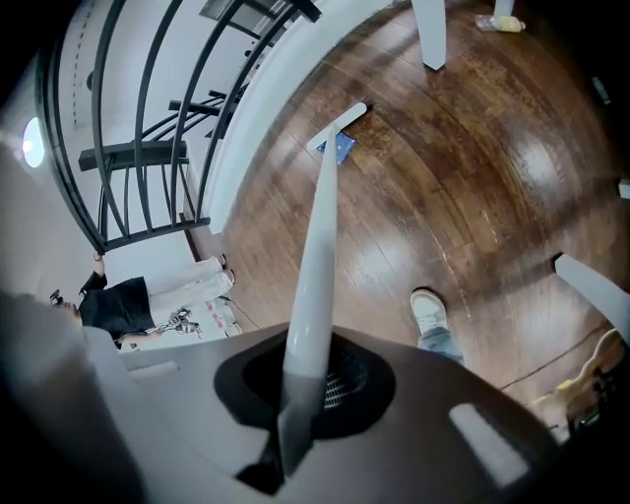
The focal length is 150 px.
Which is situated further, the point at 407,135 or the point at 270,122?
the point at 270,122

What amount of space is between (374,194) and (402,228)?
0.466ft

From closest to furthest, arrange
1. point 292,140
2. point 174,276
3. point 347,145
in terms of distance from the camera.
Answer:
1. point 347,145
2. point 292,140
3. point 174,276

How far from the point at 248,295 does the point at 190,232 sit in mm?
1874

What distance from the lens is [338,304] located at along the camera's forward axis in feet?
2.184

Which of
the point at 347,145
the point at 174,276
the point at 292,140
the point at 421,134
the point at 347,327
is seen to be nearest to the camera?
the point at 421,134

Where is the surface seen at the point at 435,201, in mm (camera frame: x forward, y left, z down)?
(347, -356, -138)

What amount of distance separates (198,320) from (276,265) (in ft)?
5.322

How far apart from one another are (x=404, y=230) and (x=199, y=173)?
64.14 inches

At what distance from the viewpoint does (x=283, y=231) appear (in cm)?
74.3

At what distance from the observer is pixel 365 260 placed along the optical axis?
0.530m

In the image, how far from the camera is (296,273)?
2.521 ft

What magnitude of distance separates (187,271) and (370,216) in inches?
58.69

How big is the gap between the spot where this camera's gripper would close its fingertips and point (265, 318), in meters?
1.270

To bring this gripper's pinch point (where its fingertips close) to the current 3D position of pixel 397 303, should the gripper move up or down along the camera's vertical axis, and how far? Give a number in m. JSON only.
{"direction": "down", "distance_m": 0.154}

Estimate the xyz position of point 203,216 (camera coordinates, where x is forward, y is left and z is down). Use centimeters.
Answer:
(106.7, 91.5, -27.5)

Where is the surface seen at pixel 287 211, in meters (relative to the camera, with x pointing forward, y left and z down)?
(0.684, 0.116, -0.179)

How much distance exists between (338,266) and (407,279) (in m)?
0.268

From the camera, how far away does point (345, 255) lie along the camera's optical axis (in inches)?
22.65

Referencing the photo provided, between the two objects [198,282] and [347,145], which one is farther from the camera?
[198,282]

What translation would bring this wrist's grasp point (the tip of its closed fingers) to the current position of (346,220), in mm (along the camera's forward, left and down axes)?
(425, -133, -156)

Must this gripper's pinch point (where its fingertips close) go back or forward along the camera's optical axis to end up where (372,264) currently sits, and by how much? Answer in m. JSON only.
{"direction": "forward", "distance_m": 0.412}

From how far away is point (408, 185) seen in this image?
1.250 feet

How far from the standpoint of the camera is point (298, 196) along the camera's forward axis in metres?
0.625

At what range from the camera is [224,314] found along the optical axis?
1.702 m

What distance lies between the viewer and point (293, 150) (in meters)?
0.571
